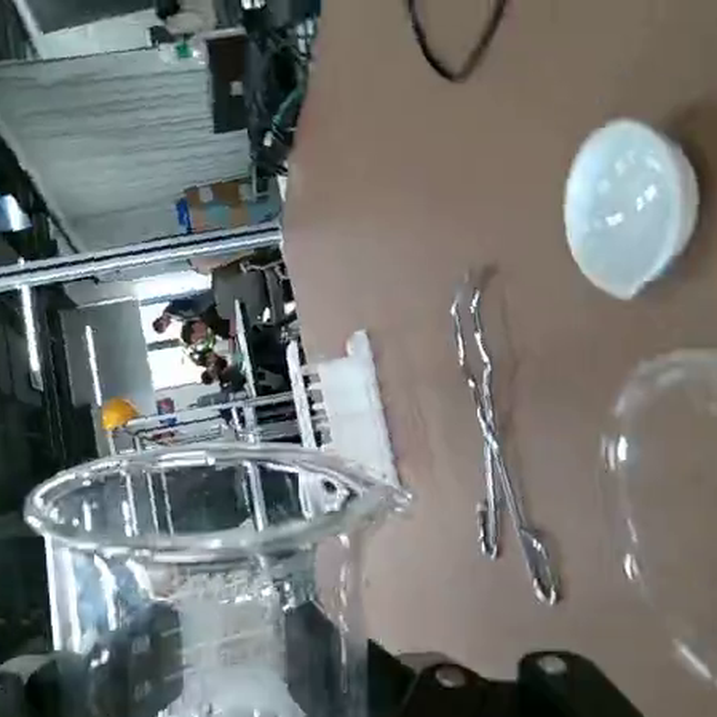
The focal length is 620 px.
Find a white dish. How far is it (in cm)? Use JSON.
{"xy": [633, 190], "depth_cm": 24.7}
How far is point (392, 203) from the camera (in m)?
0.60
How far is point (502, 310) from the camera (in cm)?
41.4
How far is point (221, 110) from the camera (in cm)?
121.9
